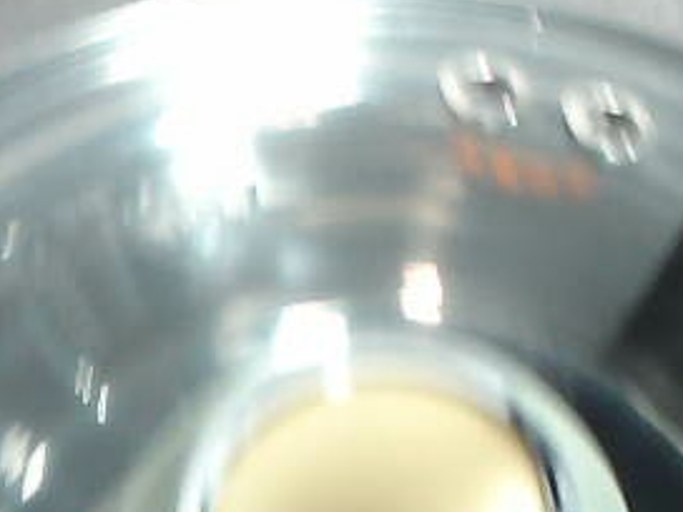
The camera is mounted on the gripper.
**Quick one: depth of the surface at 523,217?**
The surface at 523,217 sits 23.4 centimetres from the camera.

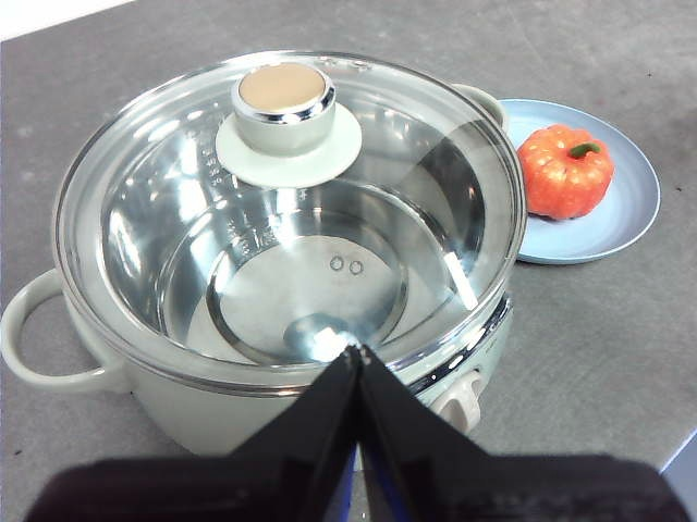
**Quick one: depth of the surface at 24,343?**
The surface at 24,343 sits 36.5 centimetres from the camera.

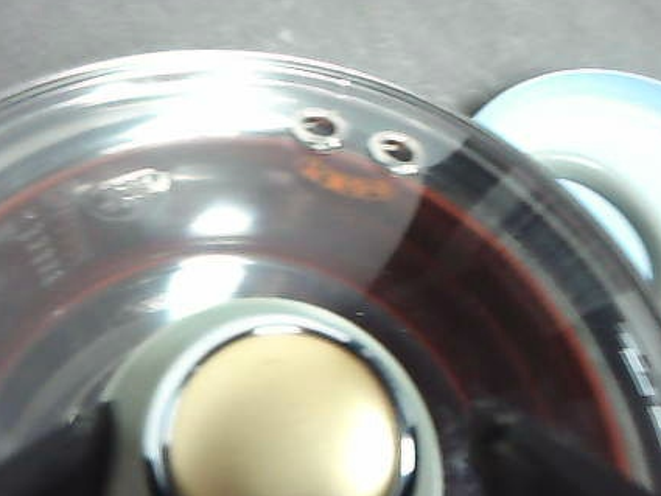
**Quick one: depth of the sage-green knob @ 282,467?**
The sage-green knob @ 282,467 sits 11.4 centimetres from the camera.

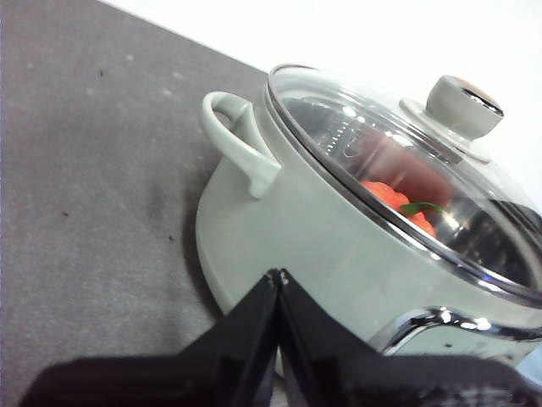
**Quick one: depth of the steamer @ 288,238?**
The steamer @ 288,238 sits 20.3 centimetres from the camera.

